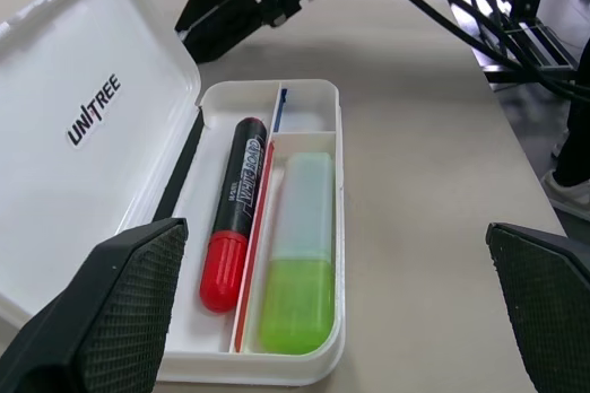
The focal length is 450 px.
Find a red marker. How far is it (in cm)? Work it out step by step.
Pixel: (235, 212)
Endpoints: (216, 211), (252, 218)
Span in pixels = sqrt((252 - 216)^2 + (218 - 211)^2) = 37 px
Physical span ≈ 1.6 cm
Distance = focal length * physical span / span in pixels = 450 * 1.6 / 37 = 19.5 cm
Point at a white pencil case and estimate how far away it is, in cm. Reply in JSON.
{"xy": [84, 151], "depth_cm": 16.7}
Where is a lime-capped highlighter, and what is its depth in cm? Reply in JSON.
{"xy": [300, 268], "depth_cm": 16.4}
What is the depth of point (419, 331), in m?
0.16
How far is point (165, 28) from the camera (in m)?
0.23
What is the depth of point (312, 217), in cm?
18.3
